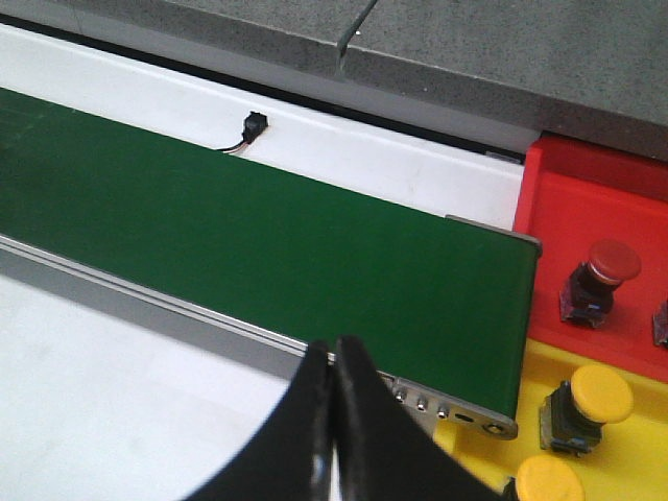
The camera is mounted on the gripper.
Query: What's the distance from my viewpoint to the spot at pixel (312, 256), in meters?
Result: Around 0.394 m.
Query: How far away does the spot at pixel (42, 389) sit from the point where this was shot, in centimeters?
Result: 39.1 cm or so.
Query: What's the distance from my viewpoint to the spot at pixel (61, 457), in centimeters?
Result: Looks like 36.0 cm.
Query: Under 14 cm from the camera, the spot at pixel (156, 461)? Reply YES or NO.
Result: NO
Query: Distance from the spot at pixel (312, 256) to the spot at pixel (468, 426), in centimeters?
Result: They're about 16.1 cm apart.
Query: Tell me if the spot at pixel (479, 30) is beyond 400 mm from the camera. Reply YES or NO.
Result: YES
